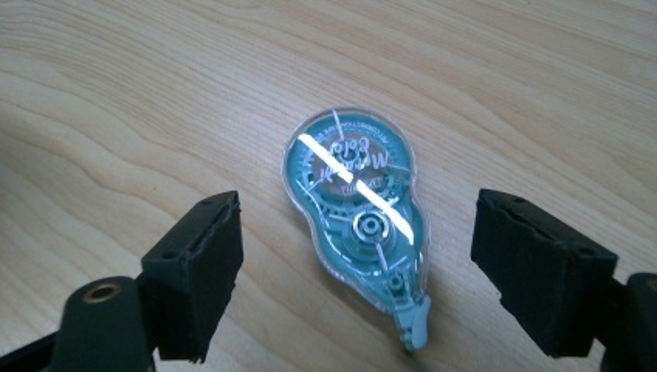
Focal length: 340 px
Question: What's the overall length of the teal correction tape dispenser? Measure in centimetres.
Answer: Approximately 8.9 cm.

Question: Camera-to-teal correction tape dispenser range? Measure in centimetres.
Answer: 12.6 cm, roughly.

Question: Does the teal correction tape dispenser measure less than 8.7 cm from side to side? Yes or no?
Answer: yes

